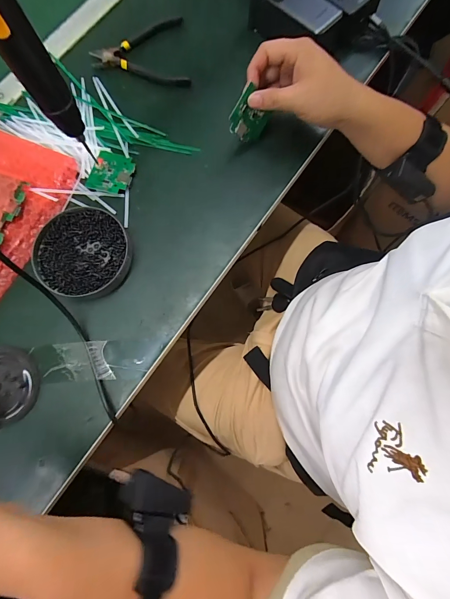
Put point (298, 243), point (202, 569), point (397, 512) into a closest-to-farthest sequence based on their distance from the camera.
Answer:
point (397, 512) < point (202, 569) < point (298, 243)

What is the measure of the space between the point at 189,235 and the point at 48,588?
0.350 meters

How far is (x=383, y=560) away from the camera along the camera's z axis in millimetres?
190

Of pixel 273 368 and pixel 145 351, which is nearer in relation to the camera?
pixel 145 351

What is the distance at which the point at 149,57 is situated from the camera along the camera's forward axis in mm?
449

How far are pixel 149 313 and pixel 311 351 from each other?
7.82 inches

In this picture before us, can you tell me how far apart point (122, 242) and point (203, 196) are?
126mm

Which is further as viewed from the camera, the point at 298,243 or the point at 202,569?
the point at 298,243

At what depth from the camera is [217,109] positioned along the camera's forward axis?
0.433m

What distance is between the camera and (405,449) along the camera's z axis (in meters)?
0.202

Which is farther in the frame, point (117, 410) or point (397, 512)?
point (117, 410)

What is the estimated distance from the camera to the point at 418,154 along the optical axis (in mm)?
375

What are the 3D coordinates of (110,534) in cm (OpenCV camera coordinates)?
(-9.4, 19.4, 24.7)

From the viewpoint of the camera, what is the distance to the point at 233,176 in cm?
40.9

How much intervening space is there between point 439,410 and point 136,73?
0.549m

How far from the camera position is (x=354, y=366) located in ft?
0.918

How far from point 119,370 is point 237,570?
0.236 meters

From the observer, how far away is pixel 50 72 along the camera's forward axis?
0.264 metres

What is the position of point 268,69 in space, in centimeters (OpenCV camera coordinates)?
(5.0, -27.0, 35.6)

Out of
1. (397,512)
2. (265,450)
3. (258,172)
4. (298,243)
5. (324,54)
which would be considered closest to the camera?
(397,512)

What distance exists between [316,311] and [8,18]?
15.22 inches

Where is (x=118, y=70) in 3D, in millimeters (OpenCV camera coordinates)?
(-158, -339, 448)

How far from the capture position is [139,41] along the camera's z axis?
457 mm
